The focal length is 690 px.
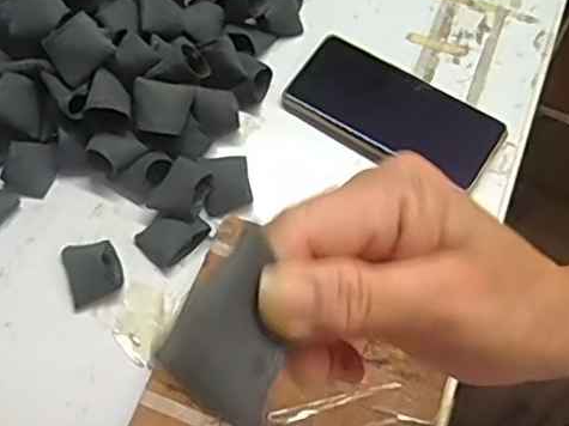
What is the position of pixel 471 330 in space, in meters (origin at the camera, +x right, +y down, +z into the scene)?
(0.051, 0.032, 0.190)

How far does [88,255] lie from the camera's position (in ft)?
1.586

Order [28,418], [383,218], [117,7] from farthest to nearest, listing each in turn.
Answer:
[117,7] > [28,418] > [383,218]

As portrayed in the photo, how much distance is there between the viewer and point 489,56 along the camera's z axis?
56.4 cm

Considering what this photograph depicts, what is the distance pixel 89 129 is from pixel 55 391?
0.597ft

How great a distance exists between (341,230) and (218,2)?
0.405m

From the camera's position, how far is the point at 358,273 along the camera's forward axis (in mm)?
190

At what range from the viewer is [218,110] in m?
0.511

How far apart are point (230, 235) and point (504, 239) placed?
303 mm

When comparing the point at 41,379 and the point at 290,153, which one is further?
the point at 290,153

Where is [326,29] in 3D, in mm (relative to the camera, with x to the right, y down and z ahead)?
(35, -153, 566)

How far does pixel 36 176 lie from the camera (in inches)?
20.08

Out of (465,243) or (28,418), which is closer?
(465,243)

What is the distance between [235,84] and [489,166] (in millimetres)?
204

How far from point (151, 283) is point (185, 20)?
0.210 m

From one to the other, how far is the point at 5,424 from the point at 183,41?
0.301 metres

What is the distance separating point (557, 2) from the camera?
1.939 ft

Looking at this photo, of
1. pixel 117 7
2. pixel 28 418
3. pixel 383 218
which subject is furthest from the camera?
pixel 117 7

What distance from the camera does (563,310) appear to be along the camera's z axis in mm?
208

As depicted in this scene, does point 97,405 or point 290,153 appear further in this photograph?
point 290,153

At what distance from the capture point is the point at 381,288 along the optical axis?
18.7cm

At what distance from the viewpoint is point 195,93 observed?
0.504 m

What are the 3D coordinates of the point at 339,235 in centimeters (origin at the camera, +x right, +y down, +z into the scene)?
(1.5, 0.6, 19.4)
